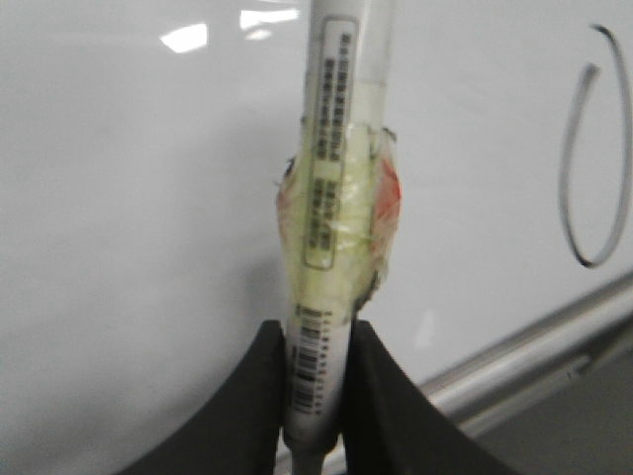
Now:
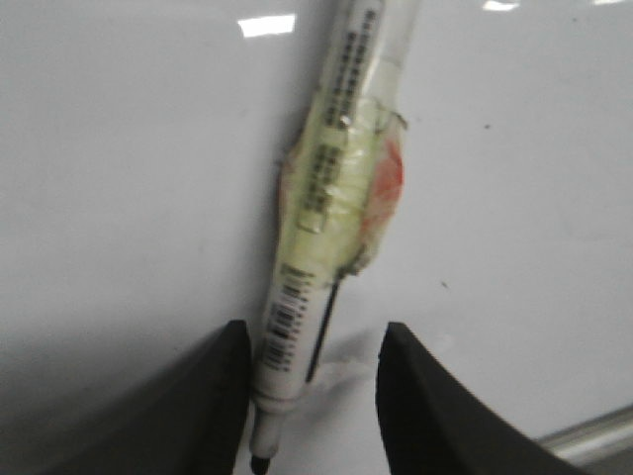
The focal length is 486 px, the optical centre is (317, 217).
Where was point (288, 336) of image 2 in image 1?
moved
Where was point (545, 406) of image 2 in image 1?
[418, 326]
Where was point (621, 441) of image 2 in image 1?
[498, 347]
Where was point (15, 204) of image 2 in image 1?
out of view
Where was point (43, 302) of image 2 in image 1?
out of view
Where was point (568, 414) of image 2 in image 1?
[442, 330]
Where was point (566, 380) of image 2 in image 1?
[430, 302]
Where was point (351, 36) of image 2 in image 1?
moved
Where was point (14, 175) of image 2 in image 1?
out of view
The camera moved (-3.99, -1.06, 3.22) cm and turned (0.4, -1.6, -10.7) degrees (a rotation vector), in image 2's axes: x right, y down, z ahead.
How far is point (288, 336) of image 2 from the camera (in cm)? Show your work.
In image 1: it moved, so can't triangulate
Depth ≈ 10.2 cm
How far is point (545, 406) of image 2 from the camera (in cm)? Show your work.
In image 1: (418, 326)
Lens distortion: small
Without the rotation = (418, 326) rotated by (-0.4, 1.6, 10.7) degrees = (410, 348)
Disparity in x = 410 - 545 = -135 px
Pixels from centre = 410 - 317 = 93 px
Depth = (focal length × move right - pixels from centre × move ahead) / disparity = (486 × (-3.99) - 93 × 3.22) / (-135) = (-1939.14 - 299.46) / (-135) = -2238.6 / (-135) = 16.6 cm
